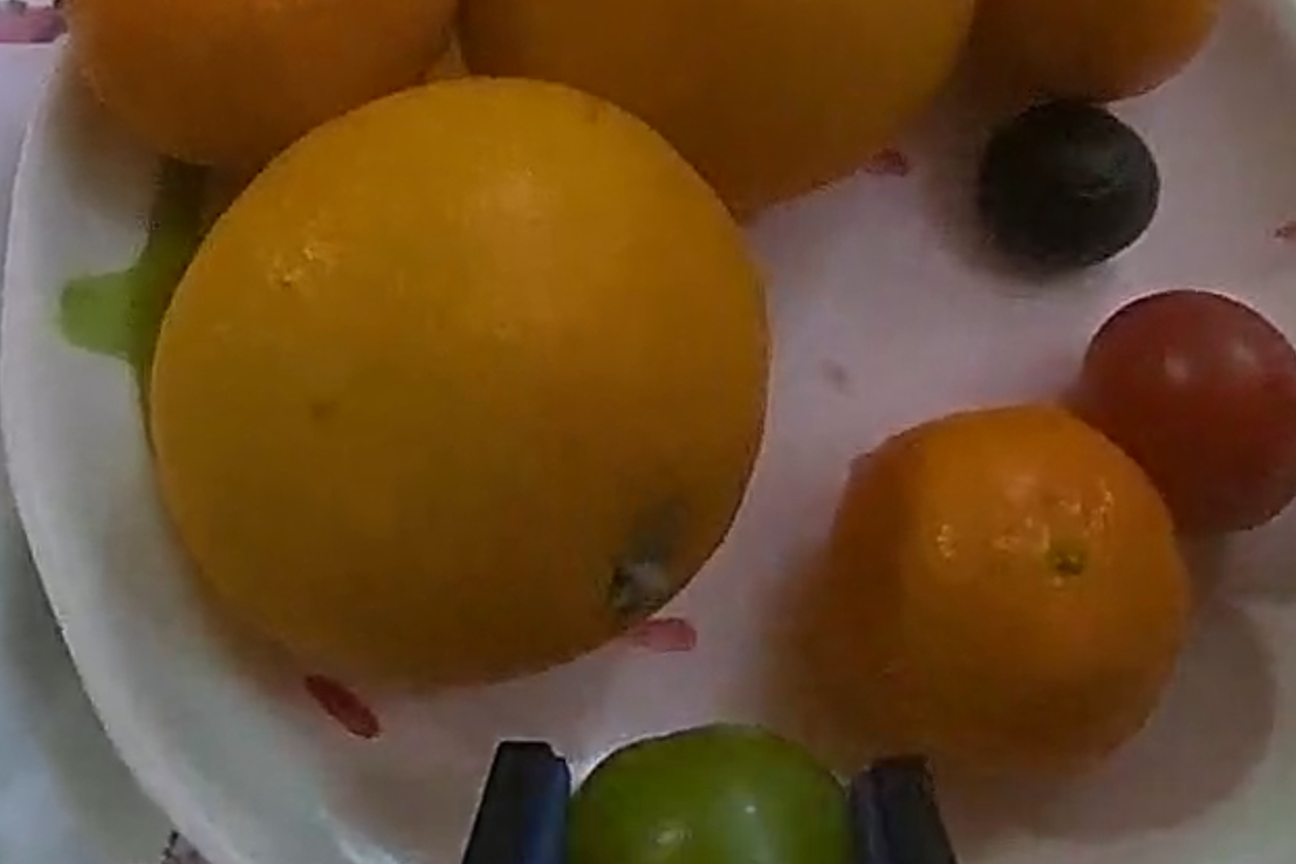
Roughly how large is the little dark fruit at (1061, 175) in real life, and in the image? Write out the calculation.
Real span ≈ 2.4 cm
Endpoints: (1037, 103), (1092, 267)
Span in pixels = sqrt((1092 - 1037)^2 + (267 - 103)^2) = 173 px
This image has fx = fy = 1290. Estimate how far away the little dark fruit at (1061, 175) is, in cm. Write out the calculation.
Depth = focal length * real span / span in pixels = 1290 * 2.4 / 173 = 17.9 cm
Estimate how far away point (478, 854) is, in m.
0.101
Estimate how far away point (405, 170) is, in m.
0.106
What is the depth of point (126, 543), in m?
0.130
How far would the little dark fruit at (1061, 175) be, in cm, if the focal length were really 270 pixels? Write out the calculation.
Depth = focal length * real span / span in pixels = 270 * 2.4 / 173 = 3.7 cm
